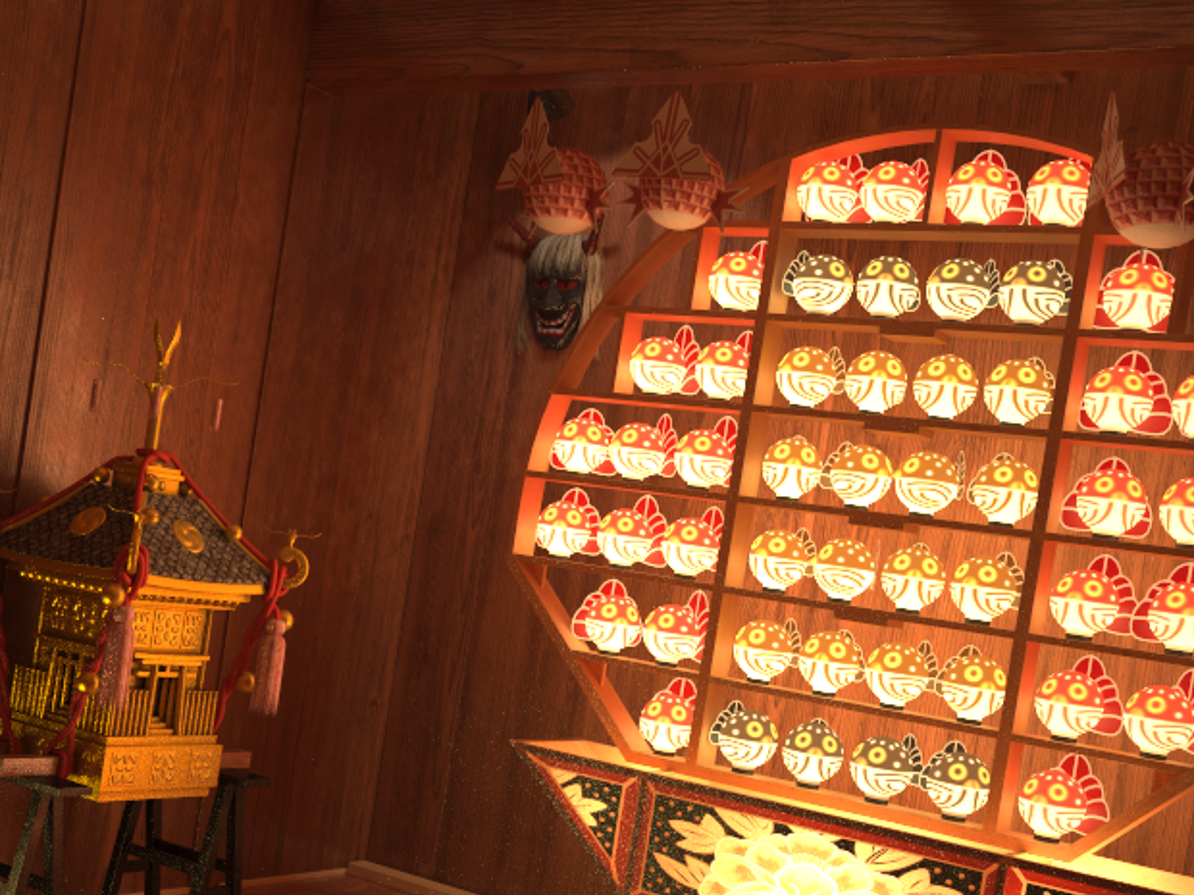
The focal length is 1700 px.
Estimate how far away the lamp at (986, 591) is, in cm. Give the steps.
Opposite edges: (949, 587), (1021, 587)
Physical span ≈ 16.0 cm
Apparent span = 1021 − 949 = 72 px
Depth = focal length × physical span ÷ apparent span = 1700 × 16.0 ÷ 72 = 377.8 cm
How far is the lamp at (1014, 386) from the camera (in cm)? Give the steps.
Opposite edges: (983, 390), (1053, 390)
Physical span ≈ 15.4 cm
Apparent span = 1053 − 983 = 70 px
Depth = focal length × physical span ÷ apparent span = 1700 × 15.4 ÷ 70 = 374.0 cm
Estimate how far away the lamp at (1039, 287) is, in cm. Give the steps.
Opposite edges: (998, 288), (1071, 288)
Physical span ≈ 16.0 cm
Apparent span = 1071 − 998 = 73 px
Depth = focal length × physical span ÷ apparent span = 1700 × 16.0 ÷ 73 = 372.6 cm
